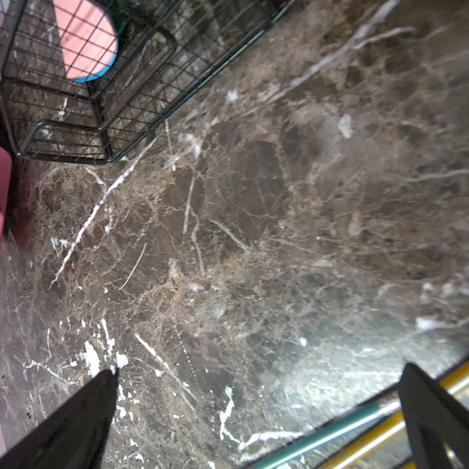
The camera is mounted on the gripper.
Left of the end effector or right of it, where's the teal pencil at column 330, row 430?
right
Checking: how far is the teal pencil at column 330, row 430 from my camera right now in centimeters?
16.0
Before grasping, in my camera's picture, do I need to go up or down to point straight at the teal pencil at column 330, row 430?
down
